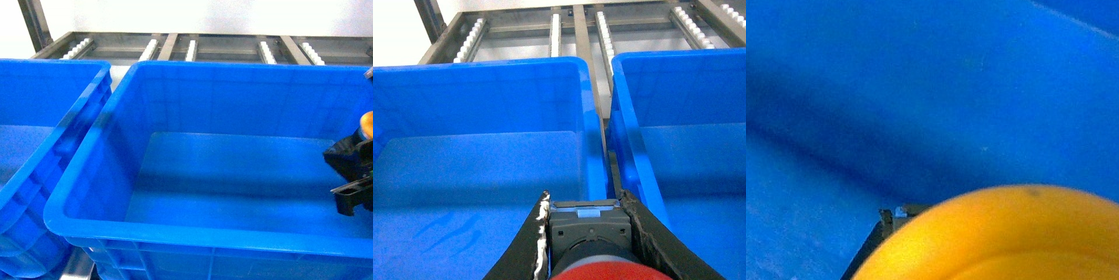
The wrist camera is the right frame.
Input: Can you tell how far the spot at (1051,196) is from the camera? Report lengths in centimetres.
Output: 7.6 centimetres, roughly.
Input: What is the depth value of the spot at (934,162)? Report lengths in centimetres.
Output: 24.6 centimetres.
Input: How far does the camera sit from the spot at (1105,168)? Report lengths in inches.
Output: 10.0 inches or so.
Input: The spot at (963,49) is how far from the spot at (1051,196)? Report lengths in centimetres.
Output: About 20.6 centimetres.
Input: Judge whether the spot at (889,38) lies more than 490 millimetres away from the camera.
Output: No.
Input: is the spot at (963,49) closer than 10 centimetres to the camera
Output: No.
